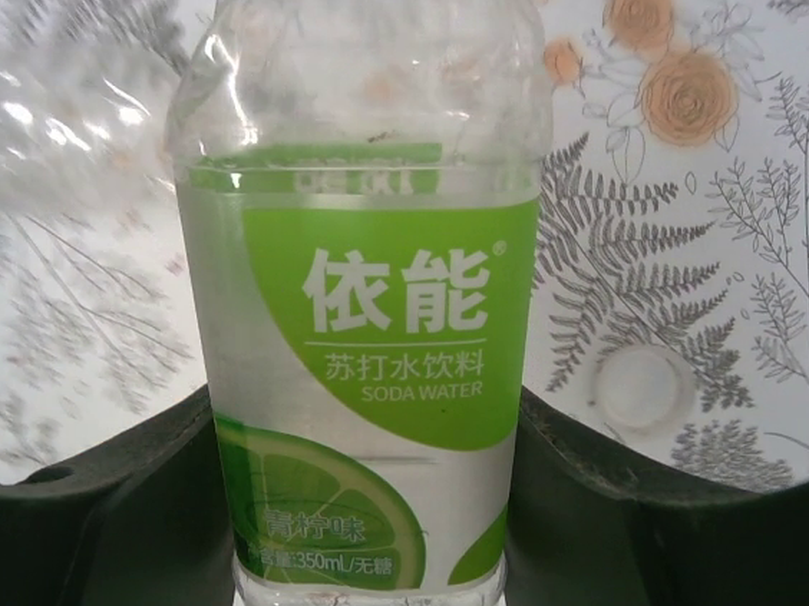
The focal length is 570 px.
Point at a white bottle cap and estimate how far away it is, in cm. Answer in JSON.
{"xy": [646, 383], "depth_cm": 25.1}
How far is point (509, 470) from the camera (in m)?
0.101
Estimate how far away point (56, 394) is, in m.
0.265
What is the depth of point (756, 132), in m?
0.243
